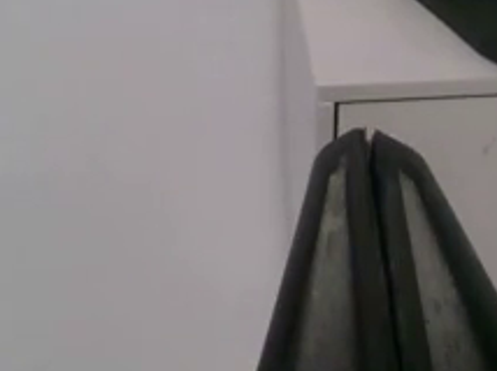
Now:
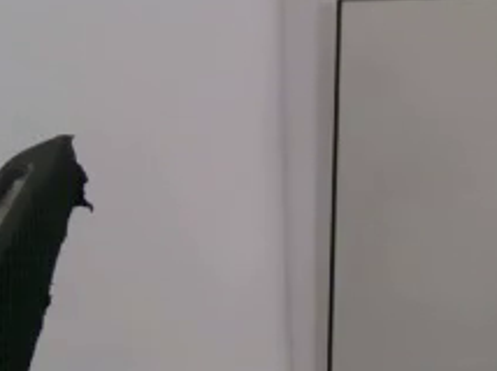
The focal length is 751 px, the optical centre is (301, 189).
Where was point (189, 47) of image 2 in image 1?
[195, 103]
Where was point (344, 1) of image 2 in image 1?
[341, 104]
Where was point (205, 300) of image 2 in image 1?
[209, 334]
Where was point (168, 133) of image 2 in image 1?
[175, 181]
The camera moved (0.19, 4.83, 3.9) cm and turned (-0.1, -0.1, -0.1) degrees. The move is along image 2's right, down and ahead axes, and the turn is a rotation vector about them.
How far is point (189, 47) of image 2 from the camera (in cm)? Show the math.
In image 1: (195, 103)
Lens distortion: small
Corrected for the turn = (195, 103) rotated by (0.1, 0.1, 0.1) degrees = (196, 102)
Shift in y = 102 - 47 = 55 px
Pixels from centre = 102 - 189 = -87 px
Depth = (focal length × move down - pixels from centre × move ahead) / shift = (751 × 4.83 - (-87) × 3.9) / 55 = (3627.33 - (-339.3)) / 55 = 3966.63 / 55 = 72.1 cm
